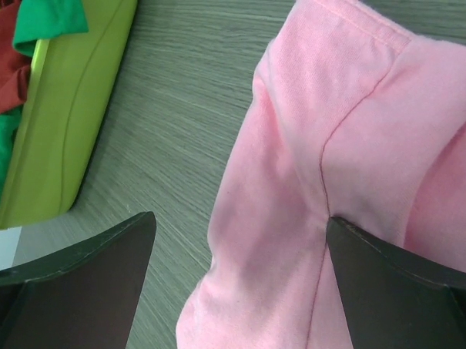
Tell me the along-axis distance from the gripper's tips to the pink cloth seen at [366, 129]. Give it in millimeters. Approximately 18 mm.
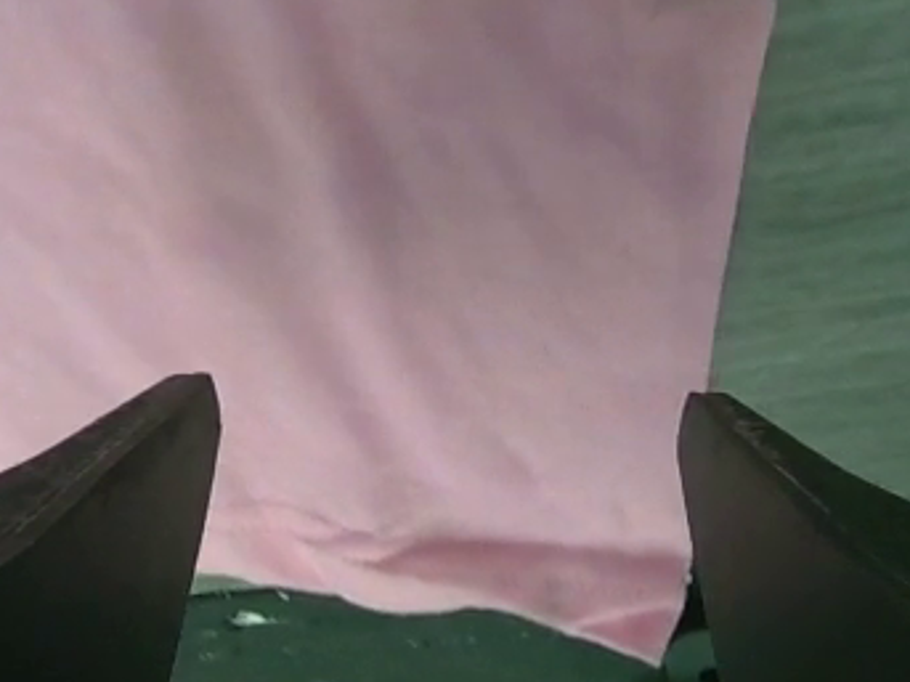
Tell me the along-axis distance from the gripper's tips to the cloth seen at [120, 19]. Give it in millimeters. Approximately 52 mm.
